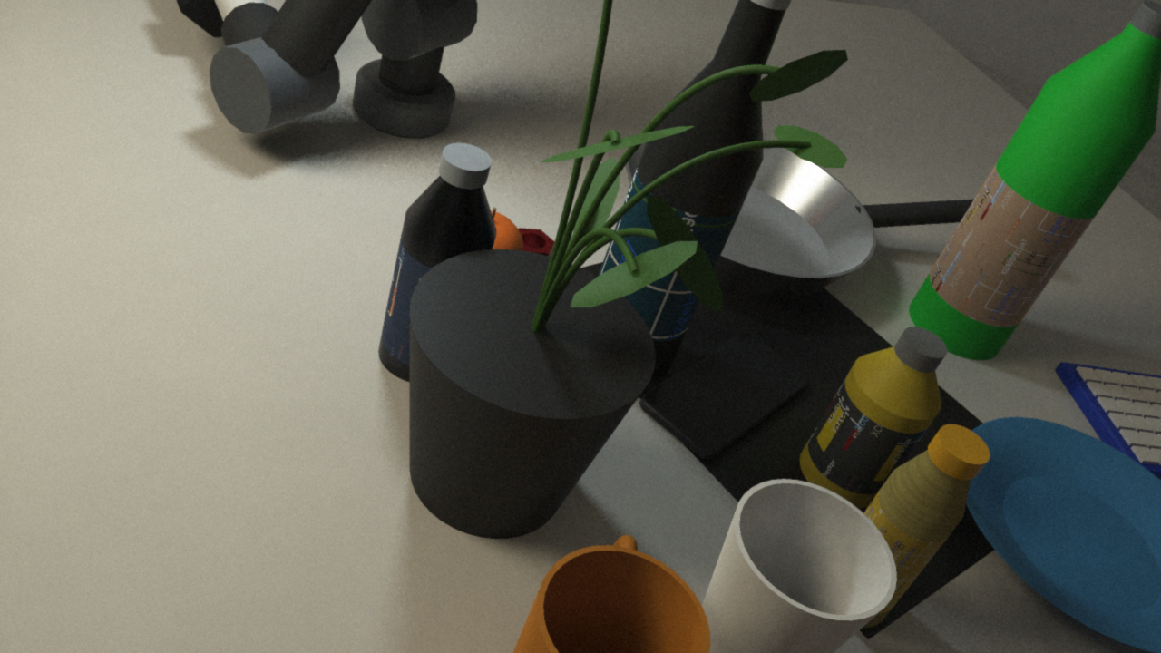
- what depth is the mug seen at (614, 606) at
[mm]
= 516
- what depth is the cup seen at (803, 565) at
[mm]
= 588
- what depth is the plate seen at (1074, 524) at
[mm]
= 766
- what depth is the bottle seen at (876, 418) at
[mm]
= 671
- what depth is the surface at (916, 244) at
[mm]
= 1041
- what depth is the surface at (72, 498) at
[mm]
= 558
